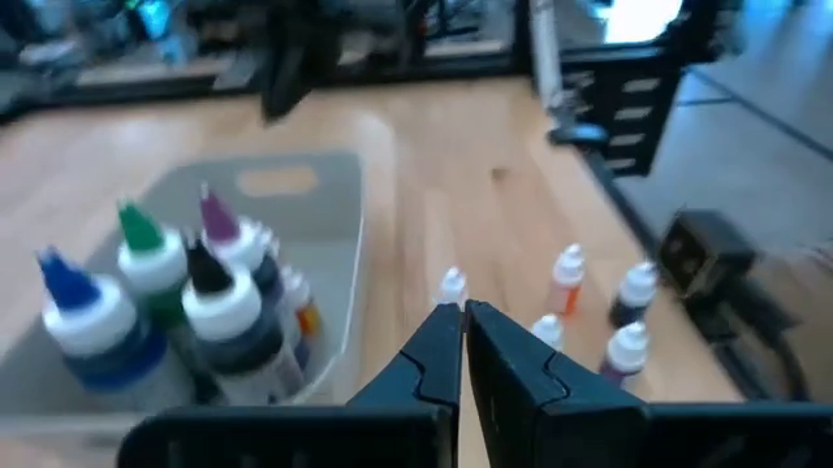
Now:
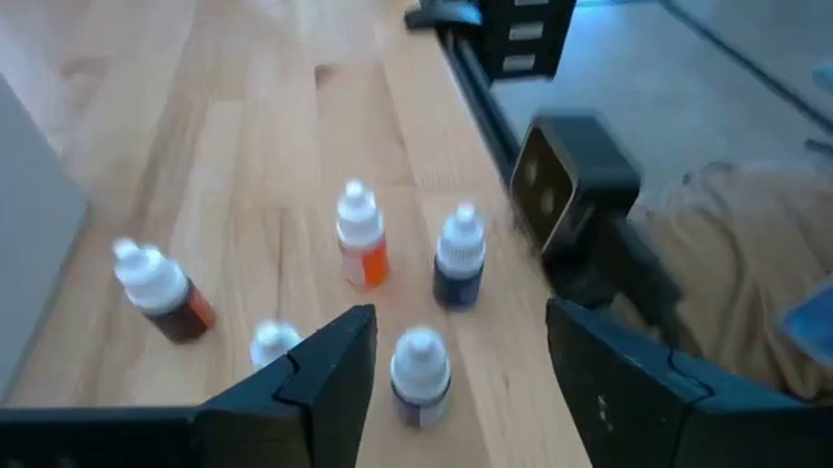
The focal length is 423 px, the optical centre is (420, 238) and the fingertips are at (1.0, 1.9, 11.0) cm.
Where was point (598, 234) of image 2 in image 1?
[727, 286]
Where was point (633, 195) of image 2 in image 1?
[750, 262]
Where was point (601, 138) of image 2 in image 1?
[724, 227]
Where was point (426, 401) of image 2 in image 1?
[631, 370]
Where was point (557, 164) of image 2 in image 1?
[694, 242]
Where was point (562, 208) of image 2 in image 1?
[698, 270]
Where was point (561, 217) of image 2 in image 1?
[698, 275]
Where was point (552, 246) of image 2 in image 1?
[693, 293]
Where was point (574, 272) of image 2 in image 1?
[710, 311]
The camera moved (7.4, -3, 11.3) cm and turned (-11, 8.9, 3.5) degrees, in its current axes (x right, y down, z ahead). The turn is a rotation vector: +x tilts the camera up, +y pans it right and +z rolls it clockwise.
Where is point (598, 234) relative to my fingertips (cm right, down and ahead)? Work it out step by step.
Match in image 1: (727, 286)
Lens distortion: small
With the camera's turn undone = (727, 286) rotated by (11, -8.9, -3.5) degrees = (636, 188)
Disparity in y = 188 - 234 = -46 px
Pixels from centre = 188 - 238 = -50 px
Depth = (focal length · move down - pixels from centre · move ahead) / disparity = (423 · (-3) - (-50) · 11.3) / (-46) = (-1269 - (-565)) / (-46) = -704 / (-46) = 15.3 cm
Right of the camera = (x - centre x) · depth / focal length = (598 - 420) · 15.3 / 423 = 6.4 cm
Down from the camera = (y - centre y) · depth / focal length = (234 - 238) · 15.3 / 423 = -0.1 cm
From the fingertips = (right, down, depth) - fingertips = (6.4, -0.1, 15.3) - (1.0, 1.9, 11.0) = (5.4, -2.0, 4.3) cm
Between the fingers? no
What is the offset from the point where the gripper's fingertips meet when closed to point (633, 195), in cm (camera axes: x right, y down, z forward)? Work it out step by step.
Match in image 1: (750, 262)
Lens distortion: small
With the camera's turn undone = (750, 262) rotated by (11, -8.9, -3.5) degrees = (656, 165)
Disparity in y = 165 - 195 = -30 px
Pixels from centre = 165 - 238 = -73 px
Depth = (focal length · move down - pixels from centre · move ahead) / disparity = (423 · (-3) - (-73) · 11.3) / (-30) = (-1269 - (-824.9)) / (-30) = -444.1 / (-30) = 14.8 cm
Right of the camera = (x - centre x) · depth / focal length = (633 - 420) · 14.8 / 423 = 7.5 cm
Down from the camera = (y - centre y) · depth / focal length = (195 - 238) · 14.8 / 423 = -1.5 cm
From the fingertips = (right, down, depth) - fingertips = (7.5, -1.5, 14.8) - (1.0, 1.9, 11.0) = (6.5, -3.4, 3.8) cm
Between the fingers? no
